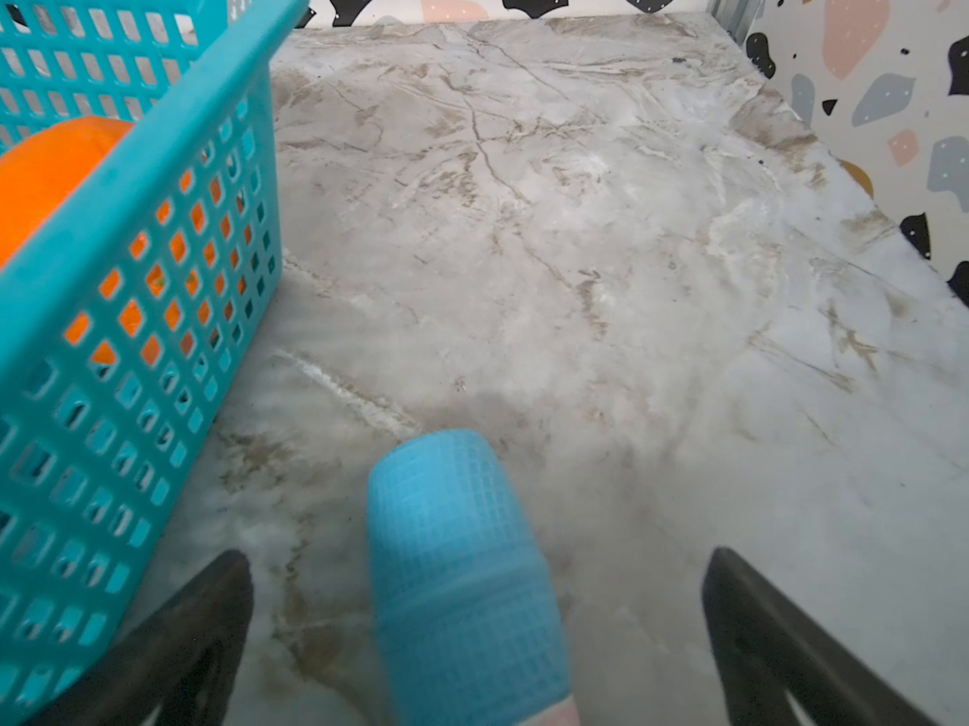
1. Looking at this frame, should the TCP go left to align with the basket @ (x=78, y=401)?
Yes
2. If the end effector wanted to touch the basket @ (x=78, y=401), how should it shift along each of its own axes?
8.4 cm to the left, 2.9 cm up, 1.5 cm forward
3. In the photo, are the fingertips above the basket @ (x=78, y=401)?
No
